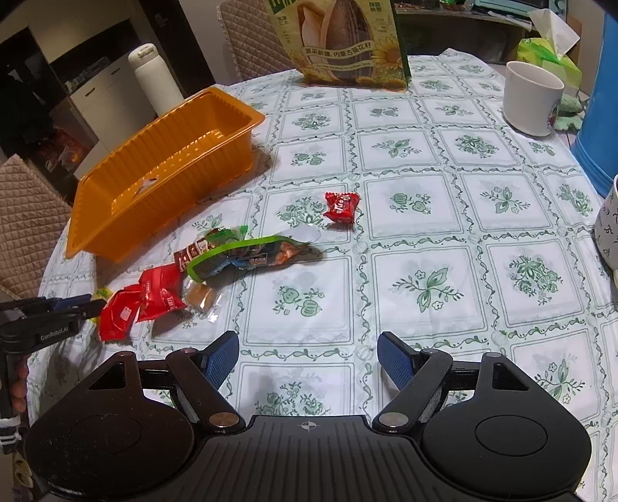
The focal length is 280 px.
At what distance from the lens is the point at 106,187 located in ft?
1.213

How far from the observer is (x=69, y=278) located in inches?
12.71

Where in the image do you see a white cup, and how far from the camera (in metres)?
(531, 104), 0.227 metres

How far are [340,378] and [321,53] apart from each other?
0.437 metres

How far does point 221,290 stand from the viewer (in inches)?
9.67

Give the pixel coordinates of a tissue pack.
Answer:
[549,50]

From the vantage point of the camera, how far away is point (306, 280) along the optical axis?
0.232 meters

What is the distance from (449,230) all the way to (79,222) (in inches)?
16.37

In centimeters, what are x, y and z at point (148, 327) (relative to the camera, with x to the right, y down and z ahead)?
(-15.4, 5.8, 24.3)

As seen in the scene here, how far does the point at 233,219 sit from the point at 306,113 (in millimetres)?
205

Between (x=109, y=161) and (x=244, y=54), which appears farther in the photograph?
(x=244, y=54)

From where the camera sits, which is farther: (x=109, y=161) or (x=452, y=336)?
(x=109, y=161)

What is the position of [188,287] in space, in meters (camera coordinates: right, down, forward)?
(-0.113, 0.019, 0.254)

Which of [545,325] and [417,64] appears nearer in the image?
[545,325]

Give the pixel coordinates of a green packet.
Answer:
[247,257]

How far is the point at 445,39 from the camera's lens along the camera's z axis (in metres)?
0.883

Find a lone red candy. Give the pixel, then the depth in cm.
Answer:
(340,207), 24.0 cm

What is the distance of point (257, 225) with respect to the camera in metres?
0.275

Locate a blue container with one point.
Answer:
[599, 128]

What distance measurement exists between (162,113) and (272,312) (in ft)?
1.746

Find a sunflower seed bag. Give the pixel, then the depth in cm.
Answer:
(348, 43), 32.2 cm

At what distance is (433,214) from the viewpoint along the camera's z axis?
0.776 ft

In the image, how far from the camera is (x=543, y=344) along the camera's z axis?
0.155 metres
